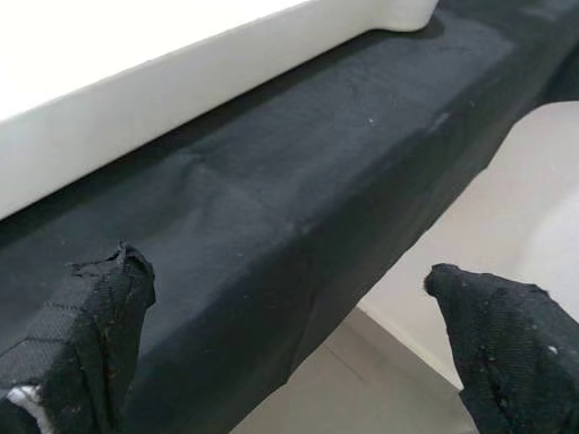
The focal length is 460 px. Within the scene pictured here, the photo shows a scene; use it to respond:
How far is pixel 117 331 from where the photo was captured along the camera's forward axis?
79 mm

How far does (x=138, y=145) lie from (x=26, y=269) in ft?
0.23

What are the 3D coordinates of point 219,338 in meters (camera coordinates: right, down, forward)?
(-0.024, 0.041, 0.156)

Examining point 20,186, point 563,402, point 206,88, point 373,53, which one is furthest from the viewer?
point 373,53

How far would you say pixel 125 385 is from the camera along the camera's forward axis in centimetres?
8.4

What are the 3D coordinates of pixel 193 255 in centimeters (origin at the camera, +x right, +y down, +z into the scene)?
(-3.4, 1.4, 16.1)

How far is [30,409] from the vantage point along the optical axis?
57mm

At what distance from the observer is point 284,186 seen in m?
0.19

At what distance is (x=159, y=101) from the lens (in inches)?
7.42

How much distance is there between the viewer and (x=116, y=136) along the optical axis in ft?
0.59

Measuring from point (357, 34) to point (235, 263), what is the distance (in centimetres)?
19.2

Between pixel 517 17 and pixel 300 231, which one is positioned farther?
pixel 517 17

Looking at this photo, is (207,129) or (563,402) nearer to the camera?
(563,402)

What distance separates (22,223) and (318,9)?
179 millimetres

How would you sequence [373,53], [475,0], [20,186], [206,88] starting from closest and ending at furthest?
1. [20,186]
2. [206,88]
3. [373,53]
4. [475,0]

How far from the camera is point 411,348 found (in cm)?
95.6

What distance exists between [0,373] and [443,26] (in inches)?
13.60

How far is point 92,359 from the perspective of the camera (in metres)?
0.07

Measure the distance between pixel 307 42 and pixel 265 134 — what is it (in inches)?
2.75

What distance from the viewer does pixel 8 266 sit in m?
0.14

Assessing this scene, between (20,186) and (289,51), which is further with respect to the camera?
(289,51)

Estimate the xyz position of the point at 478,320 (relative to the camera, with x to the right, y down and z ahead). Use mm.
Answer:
(36, 20, 89)

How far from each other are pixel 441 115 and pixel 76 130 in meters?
0.18
